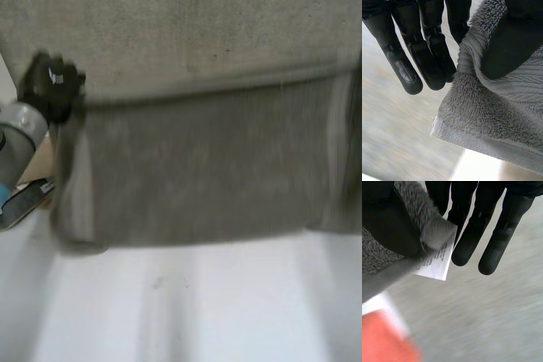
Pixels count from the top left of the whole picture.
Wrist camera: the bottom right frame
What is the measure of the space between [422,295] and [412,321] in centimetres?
12.9

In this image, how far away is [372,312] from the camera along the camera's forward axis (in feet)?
1.03

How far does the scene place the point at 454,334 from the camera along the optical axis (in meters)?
0.65

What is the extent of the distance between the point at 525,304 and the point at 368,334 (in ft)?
1.91

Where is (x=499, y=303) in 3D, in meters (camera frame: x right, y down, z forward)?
(0.192, 0.128, 0.621)

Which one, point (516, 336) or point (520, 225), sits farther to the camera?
point (516, 336)

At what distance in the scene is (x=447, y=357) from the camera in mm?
673

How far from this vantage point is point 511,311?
63.0 cm

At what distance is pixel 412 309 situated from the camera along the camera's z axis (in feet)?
2.03

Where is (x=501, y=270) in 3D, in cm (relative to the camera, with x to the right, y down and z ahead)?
(18.9, -0.2, 59.3)

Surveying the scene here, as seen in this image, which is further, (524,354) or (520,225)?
(524,354)

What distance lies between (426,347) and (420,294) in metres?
0.25

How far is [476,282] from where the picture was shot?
0.60 meters

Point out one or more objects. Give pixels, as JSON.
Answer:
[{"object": "orange cloth", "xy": [375, 339]}, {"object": "white care label", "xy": [435, 262]}]

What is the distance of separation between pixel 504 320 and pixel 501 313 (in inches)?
1.39

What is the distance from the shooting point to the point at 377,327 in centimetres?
28.5

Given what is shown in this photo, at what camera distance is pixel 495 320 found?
0.64m
